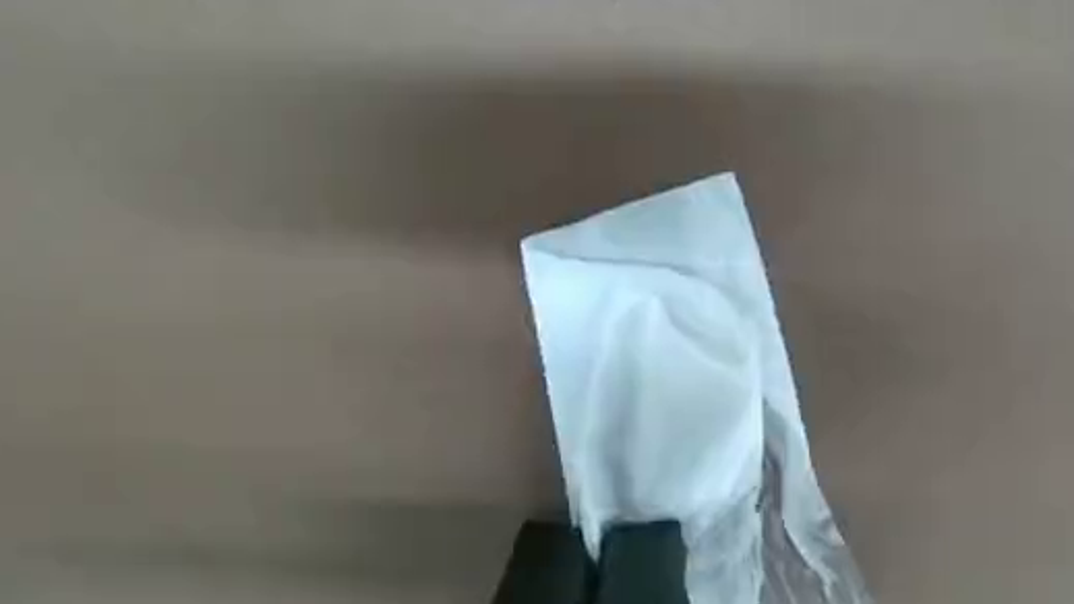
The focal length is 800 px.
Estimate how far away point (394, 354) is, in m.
0.158
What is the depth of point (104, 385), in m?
0.160
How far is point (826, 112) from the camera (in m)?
0.143
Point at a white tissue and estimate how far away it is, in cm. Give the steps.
Position in the image: (652, 305)
Opposite edges: (568, 492), (799, 419)
Size in the image = sqrt((799 - 568)^2 + (492 - 419)^2) = 242 px
Actual size: about 4.8 cm
Distance from the camera = focal length * actual size / size in the image = 800 * 4.8 / 242 = 15.9 cm
